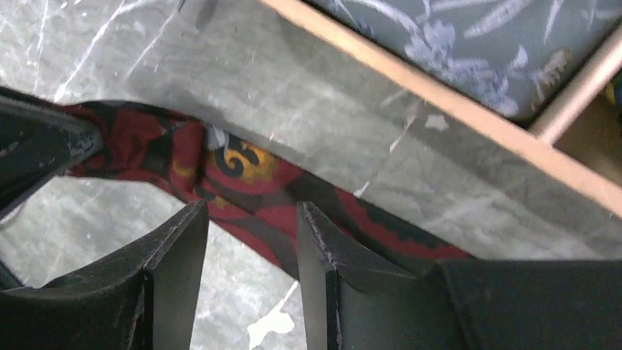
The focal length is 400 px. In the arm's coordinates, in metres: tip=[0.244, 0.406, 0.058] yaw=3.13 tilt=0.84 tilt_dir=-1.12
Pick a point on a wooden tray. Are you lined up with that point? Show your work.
Wooden tray: pixel (613, 52)
Spot straight below the gripper: (294, 188)
Error right in the image ≈ 0.101 m
Error up in the image ≈ 0.052 m
Image right, in the arm's axes = (cos(yaw), sin(yaw)) = (cos(3.13), sin(3.13)) = (-1.000, 0.012)
Image up, in the arm's axes = (-sin(yaw), cos(yaw)) = (-0.012, -1.000)
Move = error right × image right + error up × image up = 0.101 × (-1.000, 0.012) + 0.052 × (-0.012, -1.000) = (-0.102, -0.051) m
Target = tip + move = (0.244, 0.406) + (-0.102, -0.051) = (0.142, 0.355) m
Length of the move = √((-0.102)² + (-0.051)²) = 0.114 m
Lined up (within 0.02 m)? 0.114 ≥ 0.02, so no
